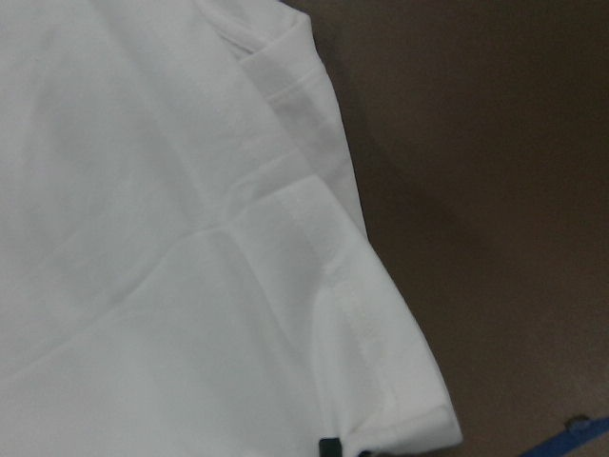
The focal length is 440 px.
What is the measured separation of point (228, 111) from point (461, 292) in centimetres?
13.9

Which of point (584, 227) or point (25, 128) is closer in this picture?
point (584, 227)

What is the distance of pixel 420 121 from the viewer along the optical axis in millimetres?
204

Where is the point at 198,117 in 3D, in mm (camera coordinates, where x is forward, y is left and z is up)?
(211, 51, 52)

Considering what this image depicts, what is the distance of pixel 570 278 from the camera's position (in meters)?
0.200

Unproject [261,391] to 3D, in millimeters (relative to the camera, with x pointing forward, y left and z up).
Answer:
(201, 20, -75)

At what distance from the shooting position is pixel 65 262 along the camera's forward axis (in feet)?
0.740

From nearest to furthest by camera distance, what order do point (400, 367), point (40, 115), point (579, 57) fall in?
1. point (400, 367)
2. point (579, 57)
3. point (40, 115)

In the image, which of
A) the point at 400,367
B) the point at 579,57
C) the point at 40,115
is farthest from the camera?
the point at 40,115

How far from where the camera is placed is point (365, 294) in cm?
17.2

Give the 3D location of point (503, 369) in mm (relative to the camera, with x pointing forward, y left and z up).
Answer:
(206, -93, -67)

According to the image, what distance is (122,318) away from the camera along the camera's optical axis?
0.731 ft

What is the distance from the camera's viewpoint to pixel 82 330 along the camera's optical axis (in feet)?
0.737

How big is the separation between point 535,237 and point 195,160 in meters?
0.162

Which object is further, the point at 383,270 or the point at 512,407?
the point at 512,407

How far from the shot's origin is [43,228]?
226mm

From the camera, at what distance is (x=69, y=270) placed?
22.5cm

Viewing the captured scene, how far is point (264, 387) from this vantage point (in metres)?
0.200

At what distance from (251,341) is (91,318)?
8.7 cm

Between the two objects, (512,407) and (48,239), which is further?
(48,239)

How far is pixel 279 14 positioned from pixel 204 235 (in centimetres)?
11.0

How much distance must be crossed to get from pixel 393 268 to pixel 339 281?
1.52 inches

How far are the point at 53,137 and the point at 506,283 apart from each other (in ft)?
0.761
